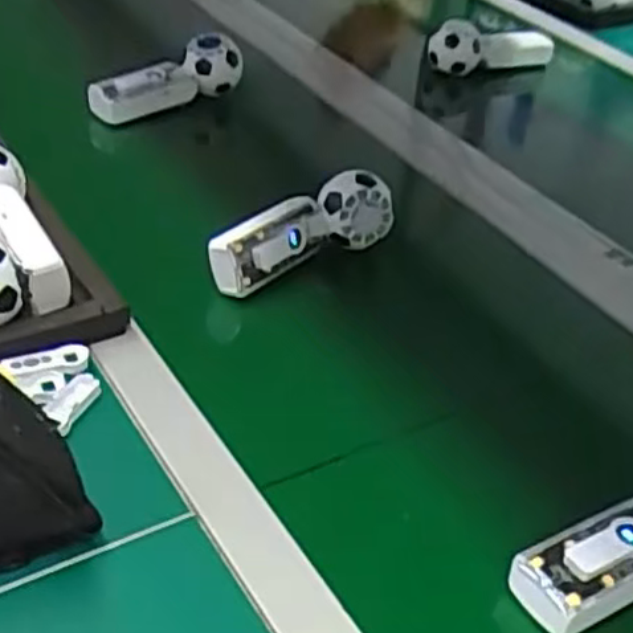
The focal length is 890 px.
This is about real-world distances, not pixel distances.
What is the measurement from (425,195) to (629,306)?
517 mm

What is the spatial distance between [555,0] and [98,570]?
1.28 meters

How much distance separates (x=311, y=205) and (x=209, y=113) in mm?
347

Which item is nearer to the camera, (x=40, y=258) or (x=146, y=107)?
(x=40, y=258)

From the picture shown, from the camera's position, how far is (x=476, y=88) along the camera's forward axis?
3.769ft

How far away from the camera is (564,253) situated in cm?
81.9

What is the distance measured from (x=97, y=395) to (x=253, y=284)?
0.17 metres

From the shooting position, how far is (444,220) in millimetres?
1283

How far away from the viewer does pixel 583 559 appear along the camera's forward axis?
0.48m

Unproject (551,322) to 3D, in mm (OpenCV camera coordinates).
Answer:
(343, 9, 1306)

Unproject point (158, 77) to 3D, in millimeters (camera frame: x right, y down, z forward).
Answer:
(-169, -255, 962)

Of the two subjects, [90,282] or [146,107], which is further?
[146,107]

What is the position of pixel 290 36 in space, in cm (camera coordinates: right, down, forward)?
(-3.5, -38.1, 123.1)

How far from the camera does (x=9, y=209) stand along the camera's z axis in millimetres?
657

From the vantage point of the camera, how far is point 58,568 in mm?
477

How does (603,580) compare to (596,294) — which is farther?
(596,294)

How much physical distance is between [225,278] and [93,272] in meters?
0.10

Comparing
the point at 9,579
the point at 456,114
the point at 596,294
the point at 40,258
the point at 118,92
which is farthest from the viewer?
the point at 456,114

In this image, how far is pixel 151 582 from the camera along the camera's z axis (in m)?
0.48

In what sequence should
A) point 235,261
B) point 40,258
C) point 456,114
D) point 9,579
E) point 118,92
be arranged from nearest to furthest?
point 9,579, point 40,258, point 235,261, point 118,92, point 456,114

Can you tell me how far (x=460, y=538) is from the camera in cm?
94.4

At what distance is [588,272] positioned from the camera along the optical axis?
2.618ft

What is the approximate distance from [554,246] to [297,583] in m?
0.46
